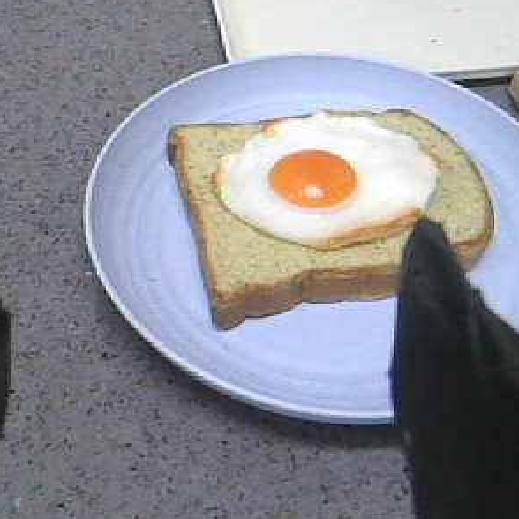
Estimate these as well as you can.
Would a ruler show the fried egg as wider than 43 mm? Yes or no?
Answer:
yes
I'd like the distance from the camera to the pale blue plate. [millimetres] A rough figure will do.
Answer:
362 mm
